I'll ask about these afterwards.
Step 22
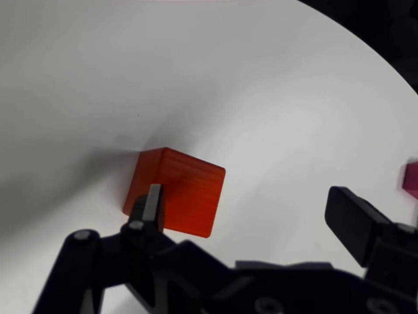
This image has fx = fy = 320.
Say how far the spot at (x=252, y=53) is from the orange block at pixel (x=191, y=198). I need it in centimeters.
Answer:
About 15.8 cm, straight-line.
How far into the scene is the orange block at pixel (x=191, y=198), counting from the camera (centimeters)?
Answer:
About 21.4 cm from the camera.
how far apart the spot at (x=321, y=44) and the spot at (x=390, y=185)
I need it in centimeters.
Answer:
About 19.5 cm.
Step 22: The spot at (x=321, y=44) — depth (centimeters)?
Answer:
34.6 cm or so.
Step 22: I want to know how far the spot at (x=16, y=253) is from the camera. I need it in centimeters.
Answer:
About 19.7 cm.
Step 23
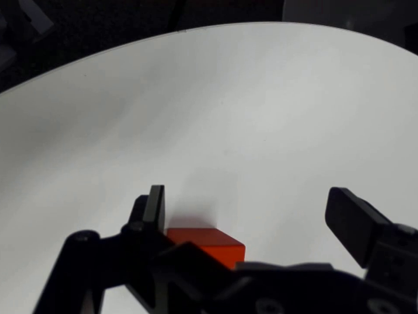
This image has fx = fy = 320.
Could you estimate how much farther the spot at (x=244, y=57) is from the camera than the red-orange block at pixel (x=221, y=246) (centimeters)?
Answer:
It's 4.4 cm deeper.
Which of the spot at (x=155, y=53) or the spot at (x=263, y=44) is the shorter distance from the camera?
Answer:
Going with the spot at (x=155, y=53).
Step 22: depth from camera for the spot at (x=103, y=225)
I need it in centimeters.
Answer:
It's 22.5 cm away.
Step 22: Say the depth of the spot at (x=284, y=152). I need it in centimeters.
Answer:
About 31.7 cm from the camera.
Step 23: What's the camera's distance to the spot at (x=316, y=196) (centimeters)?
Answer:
Roughly 34.2 cm from the viewpoint.
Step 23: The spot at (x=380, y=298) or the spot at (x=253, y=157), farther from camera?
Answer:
The spot at (x=253, y=157) sits farther back.
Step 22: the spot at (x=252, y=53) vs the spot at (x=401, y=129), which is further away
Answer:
The spot at (x=401, y=129), it's more distant.
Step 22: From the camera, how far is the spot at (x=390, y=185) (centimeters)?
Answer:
It's 40.6 cm away.
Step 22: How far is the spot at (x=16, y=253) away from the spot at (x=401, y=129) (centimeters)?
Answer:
Estimated: 44.0 cm.
